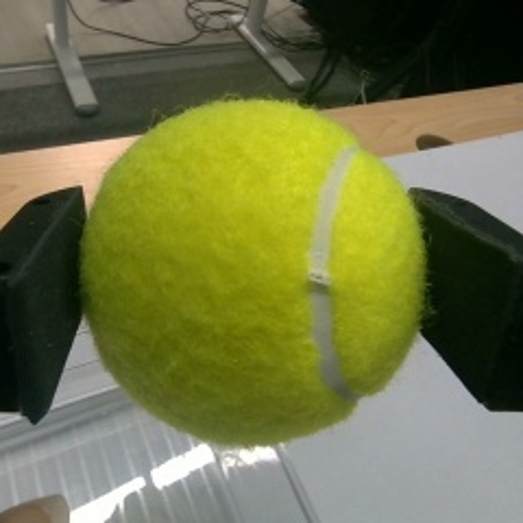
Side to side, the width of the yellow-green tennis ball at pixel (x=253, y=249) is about 0.067 m.
